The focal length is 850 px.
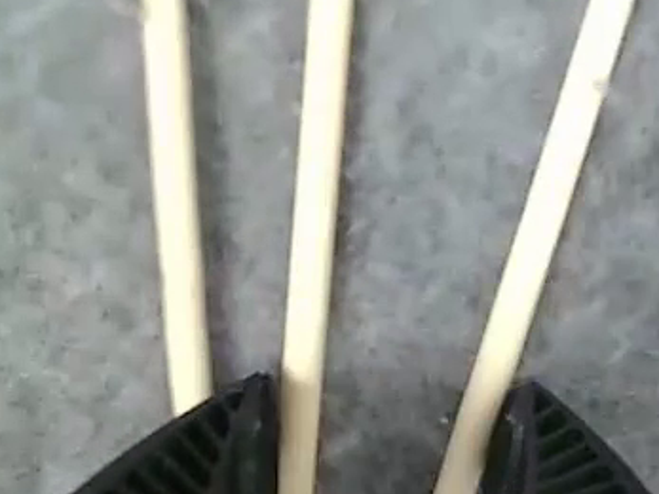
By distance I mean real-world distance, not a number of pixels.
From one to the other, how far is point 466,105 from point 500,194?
0.042ft

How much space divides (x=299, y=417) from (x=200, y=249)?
1.08 inches

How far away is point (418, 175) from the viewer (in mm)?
116

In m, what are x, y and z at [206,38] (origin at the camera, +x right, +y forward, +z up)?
(-0.017, 0.117, 0.028)

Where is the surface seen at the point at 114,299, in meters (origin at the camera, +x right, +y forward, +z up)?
(-0.030, 0.121, -0.007)

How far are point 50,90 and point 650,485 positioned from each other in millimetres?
100

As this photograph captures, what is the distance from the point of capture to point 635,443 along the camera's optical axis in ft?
0.392

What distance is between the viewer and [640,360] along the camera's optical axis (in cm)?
11.8

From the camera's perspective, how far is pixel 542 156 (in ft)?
0.383

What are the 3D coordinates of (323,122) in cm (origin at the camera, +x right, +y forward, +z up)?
(-0.1, 11.6, 1.7)

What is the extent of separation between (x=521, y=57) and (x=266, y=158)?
3.7 centimetres

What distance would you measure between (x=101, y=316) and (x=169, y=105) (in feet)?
0.102

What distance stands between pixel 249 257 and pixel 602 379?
0.052 m

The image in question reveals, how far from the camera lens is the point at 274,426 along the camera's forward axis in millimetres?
121

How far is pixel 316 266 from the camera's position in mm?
118

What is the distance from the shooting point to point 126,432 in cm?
12.3

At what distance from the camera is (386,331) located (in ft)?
0.388

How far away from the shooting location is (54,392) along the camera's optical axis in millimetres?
123
